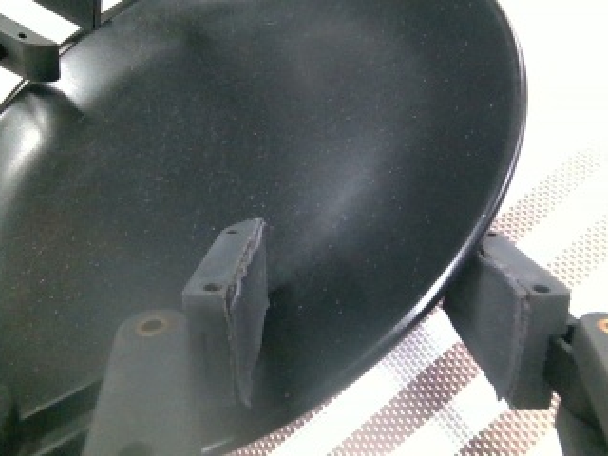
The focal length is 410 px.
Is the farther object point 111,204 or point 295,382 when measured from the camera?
point 111,204

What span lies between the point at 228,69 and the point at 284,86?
0.03 m

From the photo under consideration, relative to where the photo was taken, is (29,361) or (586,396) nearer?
(586,396)

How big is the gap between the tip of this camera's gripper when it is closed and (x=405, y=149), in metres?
0.03

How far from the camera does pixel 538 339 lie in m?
0.07

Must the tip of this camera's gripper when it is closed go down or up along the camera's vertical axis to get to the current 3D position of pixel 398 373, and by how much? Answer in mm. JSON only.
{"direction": "down", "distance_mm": 41}

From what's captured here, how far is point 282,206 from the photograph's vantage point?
114 mm

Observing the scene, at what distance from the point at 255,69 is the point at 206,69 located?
0.082ft

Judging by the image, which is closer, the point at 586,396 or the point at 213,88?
the point at 586,396

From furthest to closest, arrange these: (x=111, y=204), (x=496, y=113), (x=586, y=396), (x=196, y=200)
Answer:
(x=111, y=204) > (x=196, y=200) > (x=496, y=113) > (x=586, y=396)

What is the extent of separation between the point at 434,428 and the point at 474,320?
5.6cm

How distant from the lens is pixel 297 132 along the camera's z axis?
13.3 cm

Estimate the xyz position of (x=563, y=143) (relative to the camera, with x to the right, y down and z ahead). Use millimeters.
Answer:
(99, -32, 152)

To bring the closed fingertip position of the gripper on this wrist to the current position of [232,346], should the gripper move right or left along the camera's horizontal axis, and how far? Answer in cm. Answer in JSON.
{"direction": "left", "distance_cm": 2.5}

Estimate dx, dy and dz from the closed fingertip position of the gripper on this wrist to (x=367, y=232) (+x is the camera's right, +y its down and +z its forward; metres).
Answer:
(0.001, -0.005, -0.020)

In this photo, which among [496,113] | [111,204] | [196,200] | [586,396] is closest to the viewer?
[586,396]

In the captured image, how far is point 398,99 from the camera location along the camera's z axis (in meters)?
0.11

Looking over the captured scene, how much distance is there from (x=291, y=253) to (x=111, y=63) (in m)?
0.16

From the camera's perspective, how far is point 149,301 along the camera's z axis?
114 millimetres

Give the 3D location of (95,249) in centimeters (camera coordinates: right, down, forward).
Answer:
(-7.2, 0.8, 14.6)

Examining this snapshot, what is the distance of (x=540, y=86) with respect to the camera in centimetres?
16.7

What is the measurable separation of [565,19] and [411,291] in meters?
0.17

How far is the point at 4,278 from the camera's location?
15.2 centimetres

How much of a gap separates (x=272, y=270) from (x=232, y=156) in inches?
2.37

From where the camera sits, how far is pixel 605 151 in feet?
0.48

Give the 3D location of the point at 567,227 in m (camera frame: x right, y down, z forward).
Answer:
(0.091, 0.000, 0.138)

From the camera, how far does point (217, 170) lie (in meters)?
0.14
